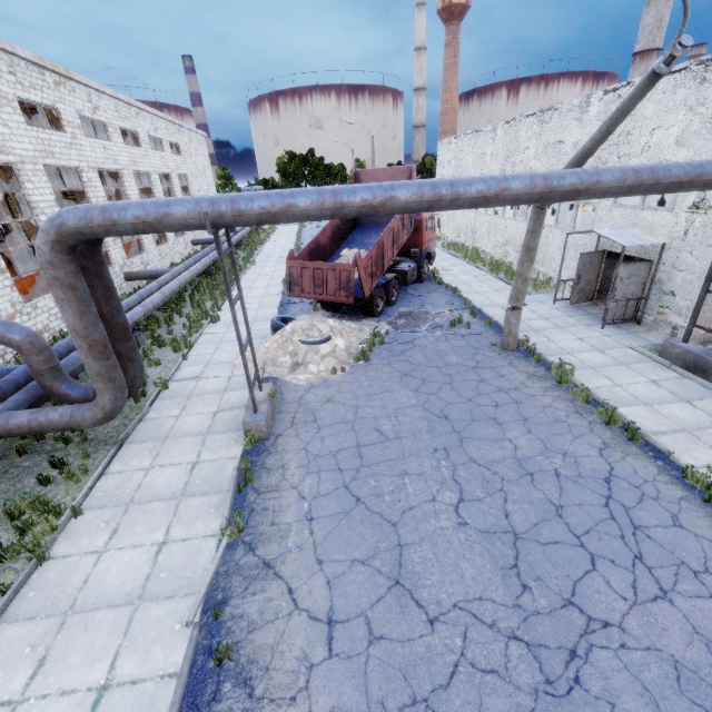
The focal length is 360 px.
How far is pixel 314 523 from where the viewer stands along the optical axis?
6418 millimetres

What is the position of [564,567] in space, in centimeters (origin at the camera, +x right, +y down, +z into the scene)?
(319, 324, 544)

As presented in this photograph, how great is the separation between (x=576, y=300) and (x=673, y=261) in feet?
12.2

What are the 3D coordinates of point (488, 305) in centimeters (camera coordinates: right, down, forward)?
(601, -229, 1609)

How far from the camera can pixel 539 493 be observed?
6699 mm

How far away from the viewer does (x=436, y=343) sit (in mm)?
12875

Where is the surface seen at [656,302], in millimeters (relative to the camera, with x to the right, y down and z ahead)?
(10527, -1887, 12453)

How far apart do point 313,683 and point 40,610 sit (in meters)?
4.34

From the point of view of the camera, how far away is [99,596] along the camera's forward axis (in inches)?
216

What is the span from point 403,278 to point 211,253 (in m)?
15.9

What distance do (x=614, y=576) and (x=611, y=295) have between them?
1034cm

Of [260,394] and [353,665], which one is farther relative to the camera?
[260,394]

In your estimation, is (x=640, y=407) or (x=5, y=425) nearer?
(x=5, y=425)

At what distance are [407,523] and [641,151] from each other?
14.9 meters

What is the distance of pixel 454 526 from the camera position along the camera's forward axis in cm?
618

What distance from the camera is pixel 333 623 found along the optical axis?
4953mm

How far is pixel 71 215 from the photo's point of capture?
6.21 meters

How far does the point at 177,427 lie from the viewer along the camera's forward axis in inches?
365

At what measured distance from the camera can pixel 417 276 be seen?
19.5m

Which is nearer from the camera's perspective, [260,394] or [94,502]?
[94,502]

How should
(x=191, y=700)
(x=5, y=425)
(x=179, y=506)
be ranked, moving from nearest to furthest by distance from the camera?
(x=191, y=700) → (x=179, y=506) → (x=5, y=425)

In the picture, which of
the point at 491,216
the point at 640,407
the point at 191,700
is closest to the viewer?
the point at 191,700

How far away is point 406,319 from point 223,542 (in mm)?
10923
